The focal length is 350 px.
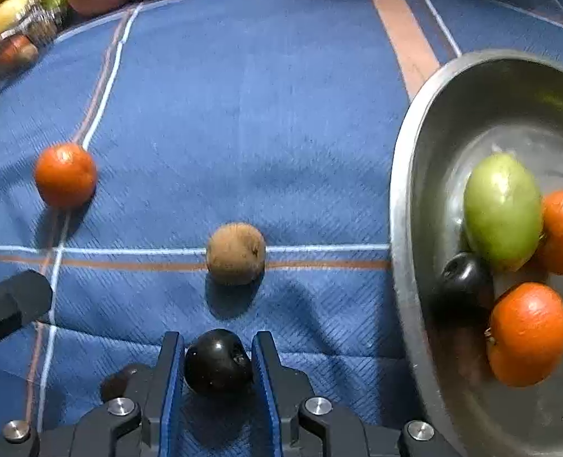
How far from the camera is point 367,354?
12.8 cm

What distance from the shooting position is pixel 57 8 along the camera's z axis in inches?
9.22

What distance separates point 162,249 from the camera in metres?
0.156

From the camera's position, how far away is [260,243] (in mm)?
141

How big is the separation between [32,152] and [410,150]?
0.764 feet

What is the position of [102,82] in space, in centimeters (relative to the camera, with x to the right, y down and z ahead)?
(-12.4, -11.0, 20.9)

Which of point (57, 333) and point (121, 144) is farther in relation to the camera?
point (121, 144)

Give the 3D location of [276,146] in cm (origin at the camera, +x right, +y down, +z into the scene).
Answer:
(-0.2, -4.0, 16.6)

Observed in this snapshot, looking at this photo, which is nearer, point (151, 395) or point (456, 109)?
point (151, 395)

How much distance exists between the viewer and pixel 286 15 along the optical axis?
20.8 centimetres

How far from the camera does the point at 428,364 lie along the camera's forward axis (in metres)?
0.098

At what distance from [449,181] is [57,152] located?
0.650 ft

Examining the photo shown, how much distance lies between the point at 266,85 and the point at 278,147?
4.6cm

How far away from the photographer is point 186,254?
0.153 metres

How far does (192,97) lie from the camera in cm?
18.8

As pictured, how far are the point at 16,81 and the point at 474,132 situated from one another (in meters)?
0.371

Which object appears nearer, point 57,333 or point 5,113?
point 57,333

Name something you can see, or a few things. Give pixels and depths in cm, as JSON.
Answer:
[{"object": "brown kiwi", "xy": [235, 253], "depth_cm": 13.2}, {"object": "orange mandarin", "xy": [65, 175], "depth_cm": 14.9}, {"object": "dark plum", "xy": [217, 362], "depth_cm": 11.3}, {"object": "metal bowl", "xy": [428, 139], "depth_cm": 13.6}]
